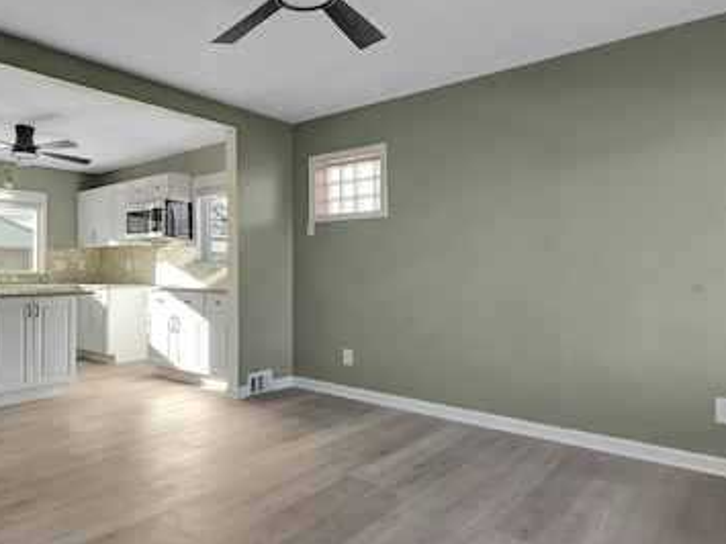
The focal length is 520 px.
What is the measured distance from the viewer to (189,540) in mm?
1952

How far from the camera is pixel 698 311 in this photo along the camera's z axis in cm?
334

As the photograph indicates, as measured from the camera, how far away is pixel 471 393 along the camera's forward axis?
3.97m

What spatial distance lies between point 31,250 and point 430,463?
225 inches

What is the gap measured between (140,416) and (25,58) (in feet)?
8.19

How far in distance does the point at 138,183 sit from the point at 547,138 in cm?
439

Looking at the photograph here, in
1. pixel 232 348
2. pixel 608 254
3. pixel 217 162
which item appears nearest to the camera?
pixel 608 254

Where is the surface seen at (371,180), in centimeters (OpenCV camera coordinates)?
(1, -75, 448)

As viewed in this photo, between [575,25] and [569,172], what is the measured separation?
2.79 feet

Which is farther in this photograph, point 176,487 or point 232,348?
point 232,348

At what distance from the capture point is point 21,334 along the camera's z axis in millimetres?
3569

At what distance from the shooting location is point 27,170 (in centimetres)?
591

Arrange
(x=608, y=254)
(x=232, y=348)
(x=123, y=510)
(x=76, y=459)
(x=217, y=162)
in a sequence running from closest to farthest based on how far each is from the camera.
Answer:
(x=123, y=510) → (x=76, y=459) → (x=608, y=254) → (x=232, y=348) → (x=217, y=162)

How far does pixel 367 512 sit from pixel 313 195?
300 cm

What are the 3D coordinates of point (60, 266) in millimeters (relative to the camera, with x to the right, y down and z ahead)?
(-4088, -72, 6355)

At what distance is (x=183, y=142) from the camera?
5.44 meters

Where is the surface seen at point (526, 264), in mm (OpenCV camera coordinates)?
(1018, -44, 3798)

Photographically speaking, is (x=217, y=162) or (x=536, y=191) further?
(x=217, y=162)

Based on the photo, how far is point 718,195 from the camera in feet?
10.8

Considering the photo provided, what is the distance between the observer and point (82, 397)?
3975 millimetres

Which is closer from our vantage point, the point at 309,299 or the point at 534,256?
the point at 534,256

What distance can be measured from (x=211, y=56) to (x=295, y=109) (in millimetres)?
1275

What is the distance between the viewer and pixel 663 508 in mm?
2731
